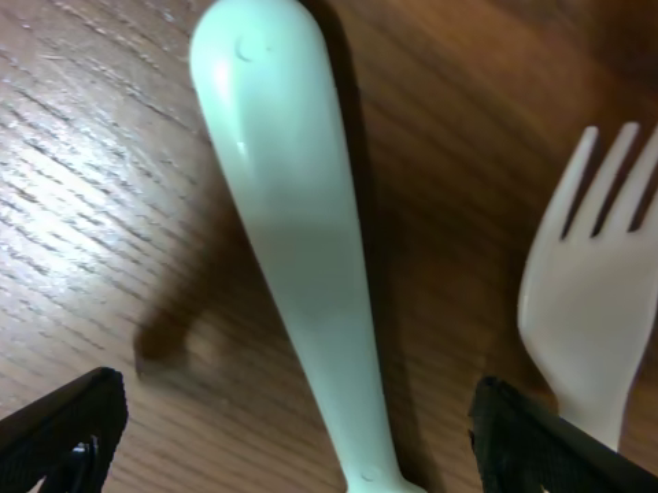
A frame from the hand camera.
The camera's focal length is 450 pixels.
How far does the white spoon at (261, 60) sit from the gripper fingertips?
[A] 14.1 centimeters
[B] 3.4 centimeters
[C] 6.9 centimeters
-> [C]
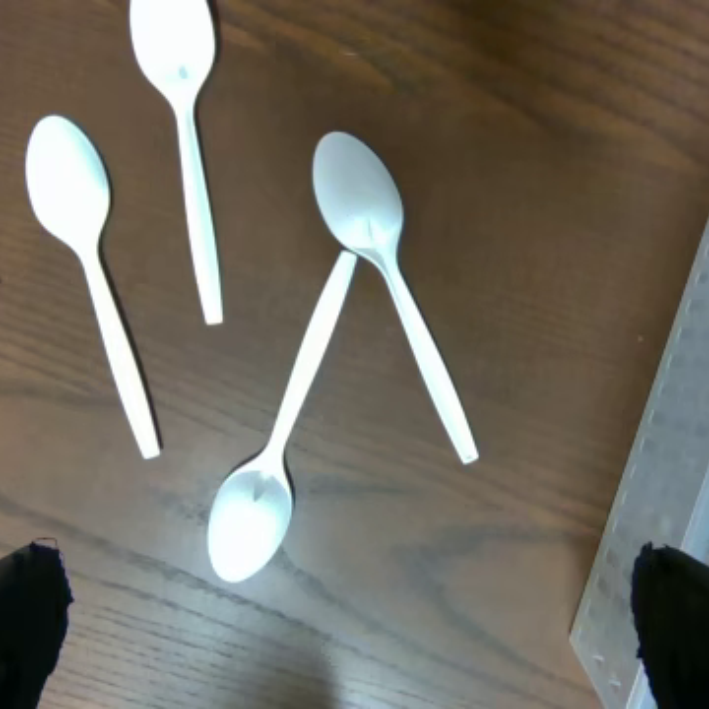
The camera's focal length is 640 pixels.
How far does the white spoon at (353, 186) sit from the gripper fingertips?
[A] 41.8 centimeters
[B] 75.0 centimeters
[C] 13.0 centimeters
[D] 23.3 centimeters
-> [D]
